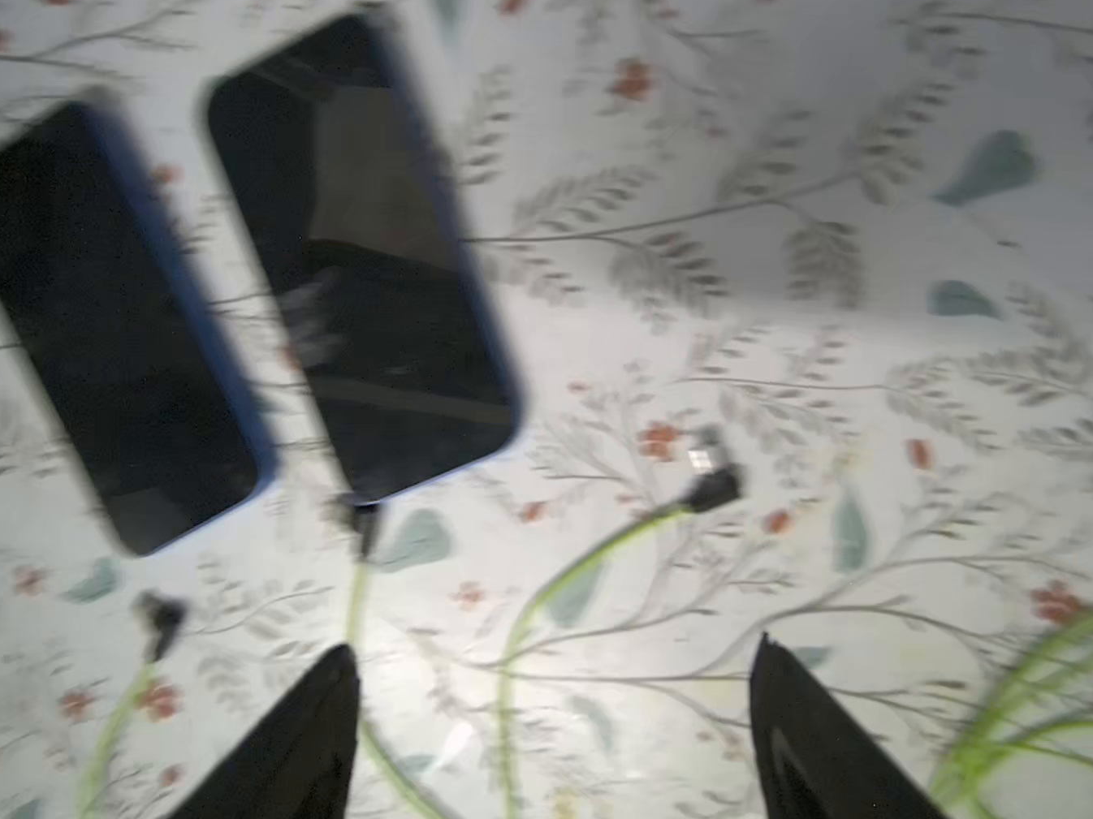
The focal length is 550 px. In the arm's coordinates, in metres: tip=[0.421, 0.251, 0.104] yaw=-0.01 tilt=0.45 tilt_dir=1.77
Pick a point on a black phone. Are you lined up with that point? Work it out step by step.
Black phone: at (60, 209)
Spot straight below the gripper: (594, 516)
Offset right in the picture ~ -0.193 m
Offset up in the picture ~ 0.099 m
Picture right, in the arm's axes = (cos(yaw), sin(yaw)) = (cos(-0.01), sin(-0.01)) = (1.000, -0.010)
Picture up, in the arm's axes = (-sin(yaw), cos(yaw)) = (0.010, 1.000)
Move = offset right * picture right + offset up * picture up = -0.193 * (1.000, -0.010) + 0.099 * (0.010, 1.000) = (-0.192, 0.101) m
Goal = tip + move = (0.421, 0.251) + (-0.192, 0.101) = (0.229, 0.352) m
Distance to move = sqrt((-0.192)**2 + 0.101**2) = 0.217 m
Lined up (within 0.02 m)? 0.217 >= 0.02, so no
